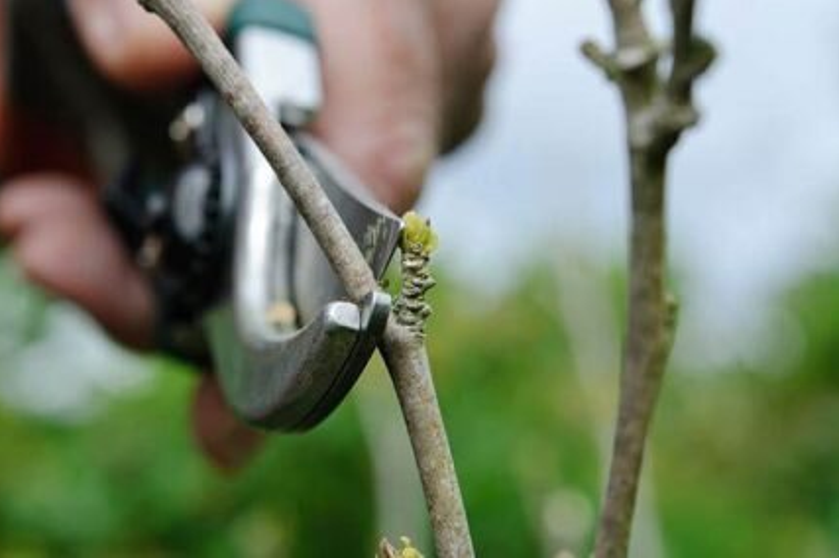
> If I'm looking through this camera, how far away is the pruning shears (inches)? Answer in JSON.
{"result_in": 22.8}
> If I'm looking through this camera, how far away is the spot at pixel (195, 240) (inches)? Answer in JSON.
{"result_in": 24.3}
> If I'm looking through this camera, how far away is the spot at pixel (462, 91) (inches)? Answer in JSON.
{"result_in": 30.0}
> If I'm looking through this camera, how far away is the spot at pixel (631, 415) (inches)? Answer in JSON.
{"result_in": 19.7}
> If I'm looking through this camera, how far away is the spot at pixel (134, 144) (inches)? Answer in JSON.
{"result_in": 30.5}
